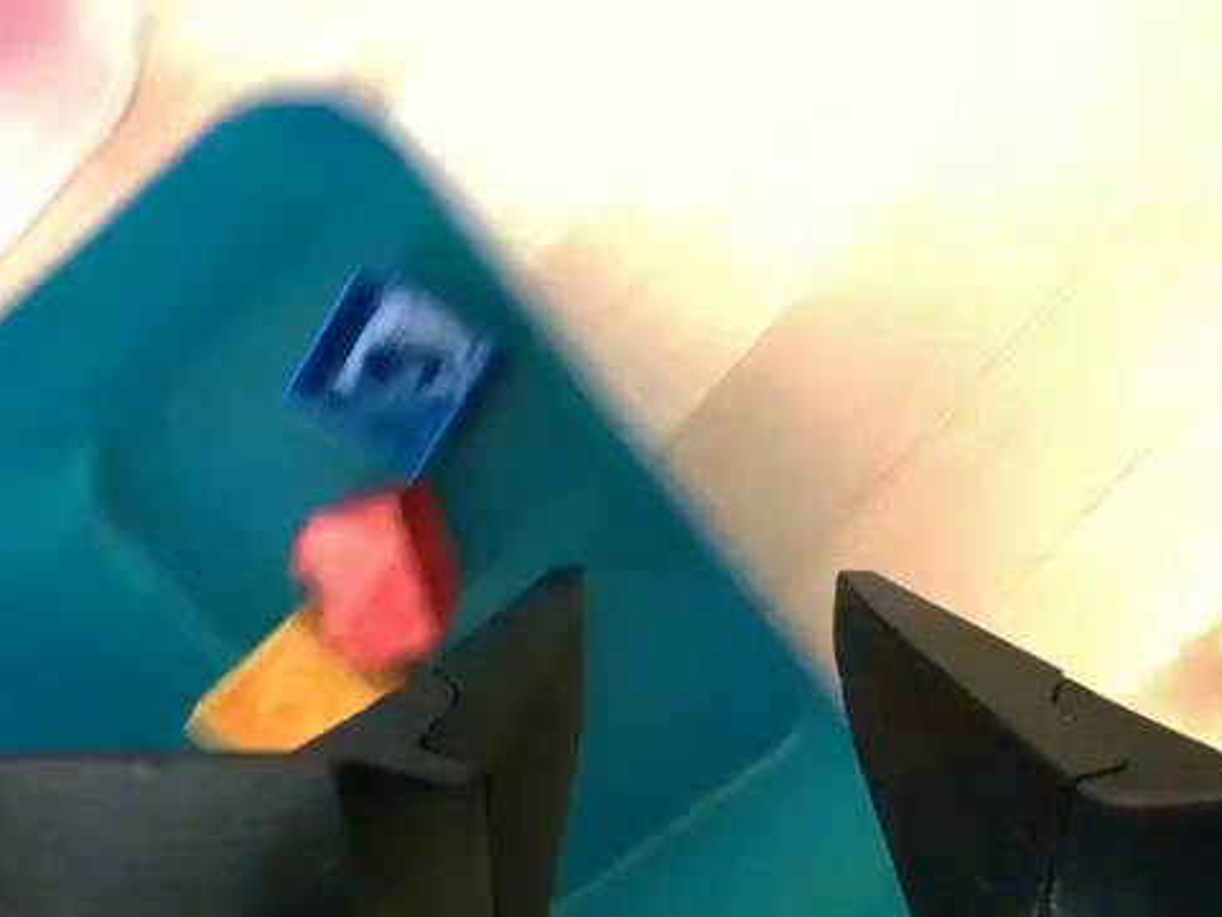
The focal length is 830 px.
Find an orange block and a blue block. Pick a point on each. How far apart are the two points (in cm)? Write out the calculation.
Orange block: at (286, 689), depth ≈ 18.0 cm
Blue block: at (393, 370), depth ≈ 17.1 cm
Offset in the image plane ≈ 7.3 cm
Depth offset = 18.0 - 17.1 = 0.9 cm
Total distance = sqrt(offset in the image plane^2 + depth offset^2) = sqrt(7.3^2 + 0.9^2) = 7.4 cm
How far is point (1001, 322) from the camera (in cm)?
20.0
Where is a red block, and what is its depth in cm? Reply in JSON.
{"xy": [380, 574], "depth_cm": 16.7}
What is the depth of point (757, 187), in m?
0.19
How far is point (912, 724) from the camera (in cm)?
8.2
